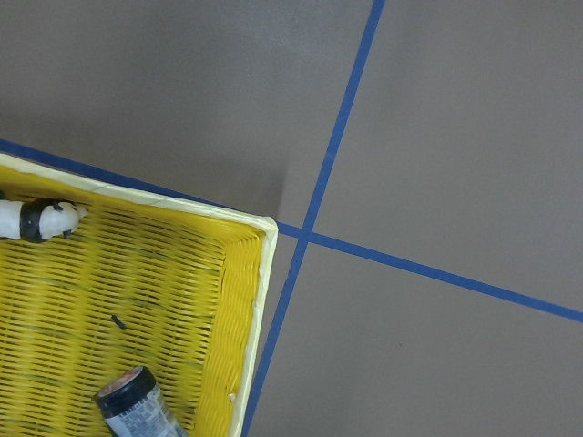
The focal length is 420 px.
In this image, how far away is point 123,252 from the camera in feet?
1.218

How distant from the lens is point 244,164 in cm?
38.8

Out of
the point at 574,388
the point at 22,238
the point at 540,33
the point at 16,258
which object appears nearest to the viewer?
the point at 22,238

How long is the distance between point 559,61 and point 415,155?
0.173 m

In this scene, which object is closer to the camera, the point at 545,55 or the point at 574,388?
the point at 545,55

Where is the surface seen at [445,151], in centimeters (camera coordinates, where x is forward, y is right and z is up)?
(40.8, 15.0, 6.4)

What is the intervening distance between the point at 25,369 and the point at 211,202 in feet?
0.713

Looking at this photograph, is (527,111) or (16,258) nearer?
(16,258)

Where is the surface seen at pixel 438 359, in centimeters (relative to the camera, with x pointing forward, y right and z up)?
(42.3, 14.8, -14.4)

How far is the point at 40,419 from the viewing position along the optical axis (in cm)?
37.0

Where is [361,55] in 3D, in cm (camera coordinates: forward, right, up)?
(39.1, 6.5, 15.1)

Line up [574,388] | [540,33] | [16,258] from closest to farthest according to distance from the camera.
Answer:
[16,258], [540,33], [574,388]

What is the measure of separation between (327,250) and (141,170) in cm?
18.6

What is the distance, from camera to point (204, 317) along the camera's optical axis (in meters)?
0.382

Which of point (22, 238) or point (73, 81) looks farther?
point (73, 81)

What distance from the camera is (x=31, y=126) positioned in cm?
36.6

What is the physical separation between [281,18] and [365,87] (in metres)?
0.099

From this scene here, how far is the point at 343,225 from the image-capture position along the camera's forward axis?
15.84 inches

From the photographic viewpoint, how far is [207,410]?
1.220ft

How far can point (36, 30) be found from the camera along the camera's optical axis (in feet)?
1.181

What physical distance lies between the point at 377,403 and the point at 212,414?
16.5 cm

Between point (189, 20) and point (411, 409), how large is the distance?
0.429m

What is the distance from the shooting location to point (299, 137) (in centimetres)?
39.1
